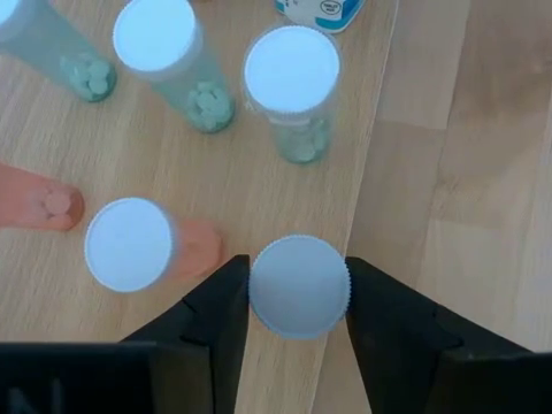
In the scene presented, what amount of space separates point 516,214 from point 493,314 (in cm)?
5.2

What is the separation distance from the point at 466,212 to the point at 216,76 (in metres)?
0.14

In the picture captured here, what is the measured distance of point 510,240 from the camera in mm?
189

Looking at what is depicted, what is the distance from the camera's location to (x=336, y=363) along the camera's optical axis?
0.19 meters

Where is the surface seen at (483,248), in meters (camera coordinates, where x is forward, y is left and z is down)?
(0.189, -0.105, 0.021)

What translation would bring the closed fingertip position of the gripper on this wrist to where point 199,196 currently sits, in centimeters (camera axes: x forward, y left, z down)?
(5.5, 4.1, -2.5)

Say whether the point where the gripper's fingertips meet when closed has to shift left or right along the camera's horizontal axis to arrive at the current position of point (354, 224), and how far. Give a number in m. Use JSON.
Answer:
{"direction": "right", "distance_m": 0.035}

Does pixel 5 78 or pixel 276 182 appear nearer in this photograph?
pixel 276 182

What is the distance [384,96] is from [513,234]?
0.318 feet

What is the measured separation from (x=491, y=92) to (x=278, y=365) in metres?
0.18

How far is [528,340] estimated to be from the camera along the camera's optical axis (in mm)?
181

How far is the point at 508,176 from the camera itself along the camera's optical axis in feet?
0.63

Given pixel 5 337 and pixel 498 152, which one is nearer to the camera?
pixel 5 337

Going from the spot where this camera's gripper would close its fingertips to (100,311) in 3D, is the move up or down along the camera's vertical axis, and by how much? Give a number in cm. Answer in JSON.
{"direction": "down", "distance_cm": 2.6}

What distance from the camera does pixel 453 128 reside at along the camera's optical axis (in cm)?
20.0

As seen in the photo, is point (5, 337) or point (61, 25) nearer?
point (61, 25)

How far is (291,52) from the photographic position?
0.334 ft

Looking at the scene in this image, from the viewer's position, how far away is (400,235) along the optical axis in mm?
195

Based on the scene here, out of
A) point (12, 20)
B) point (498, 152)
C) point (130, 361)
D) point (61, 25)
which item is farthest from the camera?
point (498, 152)

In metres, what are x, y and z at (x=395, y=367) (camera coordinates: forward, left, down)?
(0.072, -0.023, 0.031)

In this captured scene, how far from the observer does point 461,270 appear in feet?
0.62

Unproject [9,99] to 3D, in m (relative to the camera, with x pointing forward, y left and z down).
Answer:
(0.182, 0.134, -0.054)

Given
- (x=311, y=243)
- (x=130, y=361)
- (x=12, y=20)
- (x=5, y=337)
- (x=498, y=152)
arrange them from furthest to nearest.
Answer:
1. (x=498, y=152)
2. (x=5, y=337)
3. (x=12, y=20)
4. (x=311, y=243)
5. (x=130, y=361)

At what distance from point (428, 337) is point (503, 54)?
200 mm

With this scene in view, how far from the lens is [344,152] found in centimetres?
15.9

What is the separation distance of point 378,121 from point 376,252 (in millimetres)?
71

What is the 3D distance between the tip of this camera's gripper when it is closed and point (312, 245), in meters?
0.02
